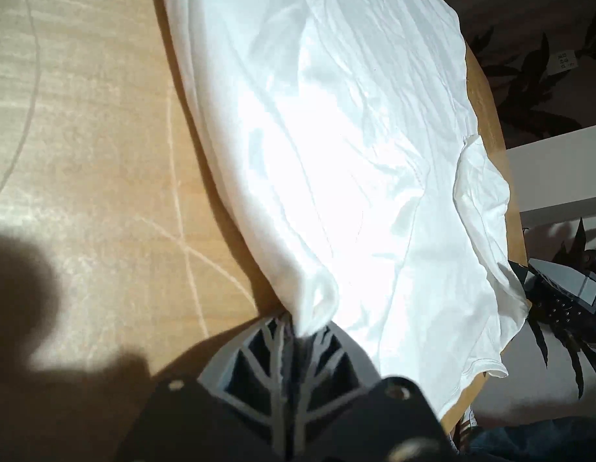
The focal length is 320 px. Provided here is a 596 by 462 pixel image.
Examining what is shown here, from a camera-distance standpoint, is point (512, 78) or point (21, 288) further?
point (512, 78)

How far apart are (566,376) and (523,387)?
184 millimetres

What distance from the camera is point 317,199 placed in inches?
5.62

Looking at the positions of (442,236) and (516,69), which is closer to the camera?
(442,236)

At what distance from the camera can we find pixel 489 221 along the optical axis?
34.6cm

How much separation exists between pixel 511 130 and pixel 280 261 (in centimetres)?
151.2

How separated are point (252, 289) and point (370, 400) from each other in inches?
2.09

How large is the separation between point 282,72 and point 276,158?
0.044 meters

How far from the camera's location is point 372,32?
0.221 meters

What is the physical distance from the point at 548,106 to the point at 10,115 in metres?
1.593

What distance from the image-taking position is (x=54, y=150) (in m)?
0.067

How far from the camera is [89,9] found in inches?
3.00

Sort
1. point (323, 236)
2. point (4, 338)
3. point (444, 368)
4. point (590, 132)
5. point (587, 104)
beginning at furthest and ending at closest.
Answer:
point (587, 104), point (590, 132), point (444, 368), point (323, 236), point (4, 338)

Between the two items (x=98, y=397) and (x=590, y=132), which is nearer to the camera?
(x=98, y=397)

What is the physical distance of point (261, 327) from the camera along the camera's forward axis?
0.353 feet

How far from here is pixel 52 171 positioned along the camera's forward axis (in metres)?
0.067

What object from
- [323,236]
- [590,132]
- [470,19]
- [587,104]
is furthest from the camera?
[470,19]

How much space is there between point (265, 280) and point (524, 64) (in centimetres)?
149.4

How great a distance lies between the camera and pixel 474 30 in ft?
4.022

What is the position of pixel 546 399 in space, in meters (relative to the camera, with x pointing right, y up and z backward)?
(0.988, -0.667, -1.071)

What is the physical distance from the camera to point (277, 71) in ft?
0.433

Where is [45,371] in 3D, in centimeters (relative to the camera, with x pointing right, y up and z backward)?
(-5.6, -3.1, -6.0)

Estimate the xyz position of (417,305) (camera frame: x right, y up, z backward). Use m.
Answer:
(0.076, -0.048, -0.198)
